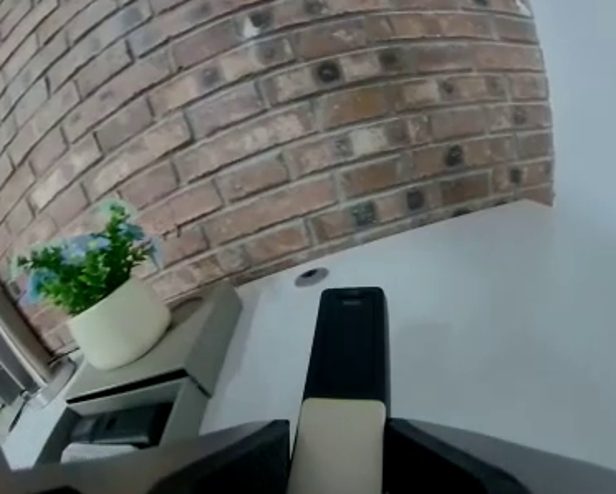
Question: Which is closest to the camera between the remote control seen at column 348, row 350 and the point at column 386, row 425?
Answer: the point at column 386, row 425

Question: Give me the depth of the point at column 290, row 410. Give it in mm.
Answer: 183mm

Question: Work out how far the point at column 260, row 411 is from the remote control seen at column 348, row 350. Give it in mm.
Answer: 141mm

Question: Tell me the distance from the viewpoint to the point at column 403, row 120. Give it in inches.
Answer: 15.5in

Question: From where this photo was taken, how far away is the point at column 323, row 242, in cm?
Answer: 46.0cm

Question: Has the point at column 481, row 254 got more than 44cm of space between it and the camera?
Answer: no

